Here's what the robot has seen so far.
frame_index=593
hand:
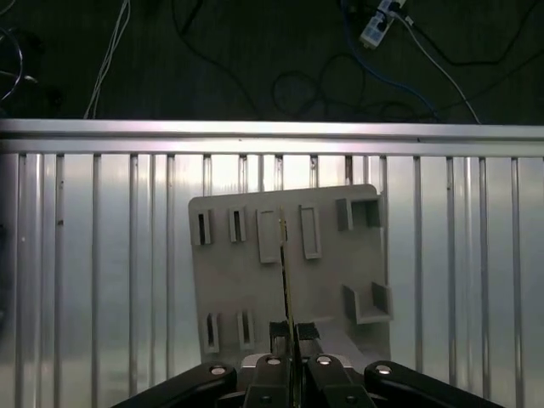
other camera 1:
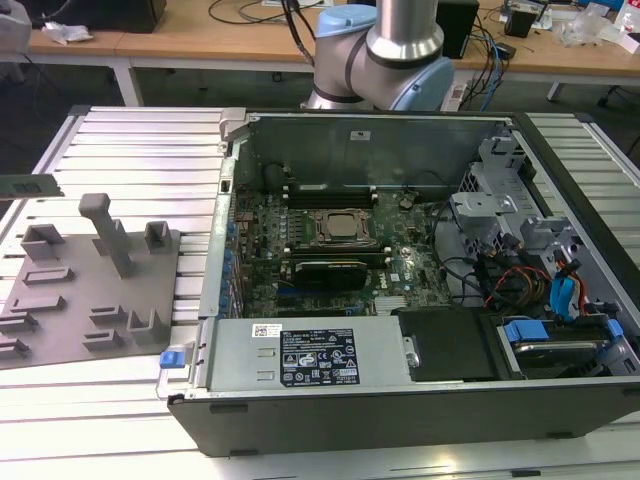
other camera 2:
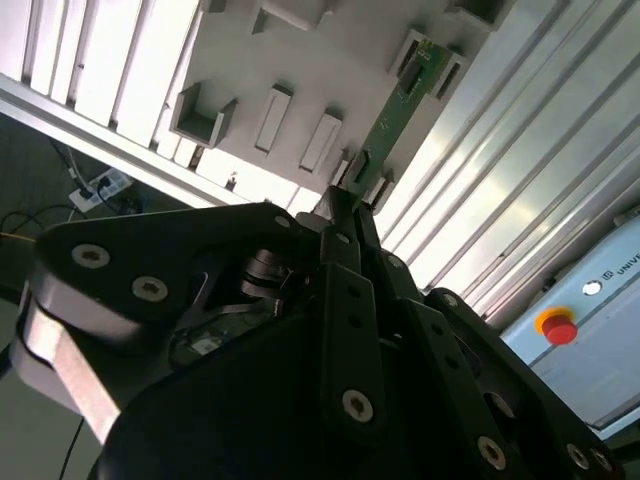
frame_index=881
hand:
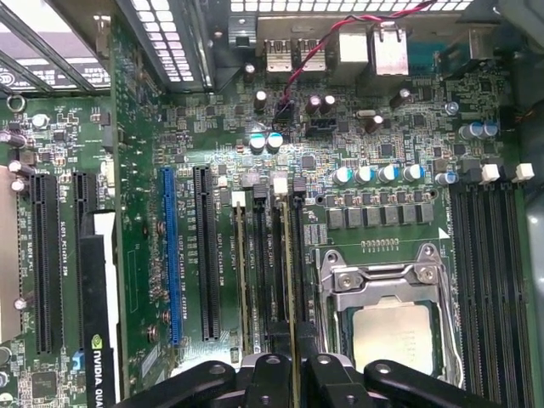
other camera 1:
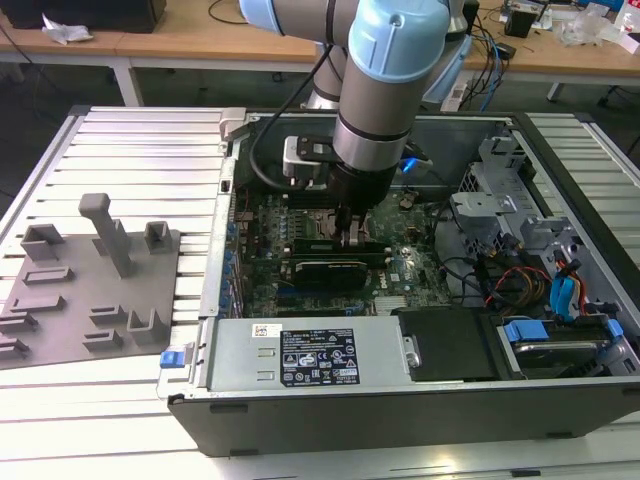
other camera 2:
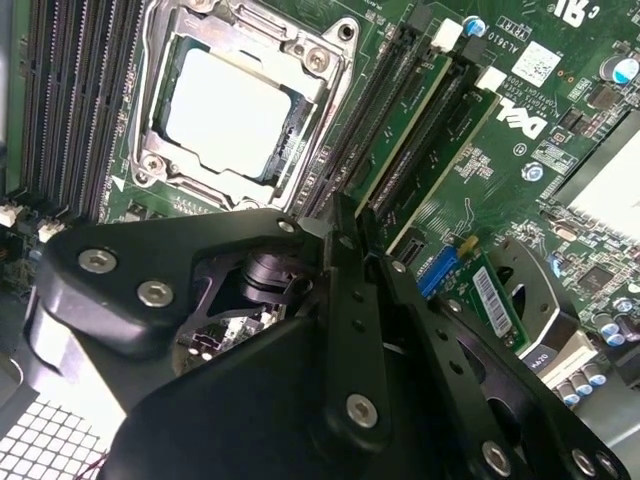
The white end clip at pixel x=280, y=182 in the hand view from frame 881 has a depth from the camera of 17 cm.
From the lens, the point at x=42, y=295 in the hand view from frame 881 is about 17 cm away.
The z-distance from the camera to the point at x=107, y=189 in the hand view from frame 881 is 18 cm.
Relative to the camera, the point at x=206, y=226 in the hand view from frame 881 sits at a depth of 18 cm.
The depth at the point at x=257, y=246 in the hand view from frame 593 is 36 cm.
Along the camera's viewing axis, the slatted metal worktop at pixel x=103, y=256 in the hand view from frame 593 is 36 cm out.
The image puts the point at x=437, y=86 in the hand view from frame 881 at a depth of 20 cm.
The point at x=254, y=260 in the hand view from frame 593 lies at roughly 36 cm from the camera.
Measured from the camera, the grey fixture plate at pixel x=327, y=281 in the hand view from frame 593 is 37 cm away.
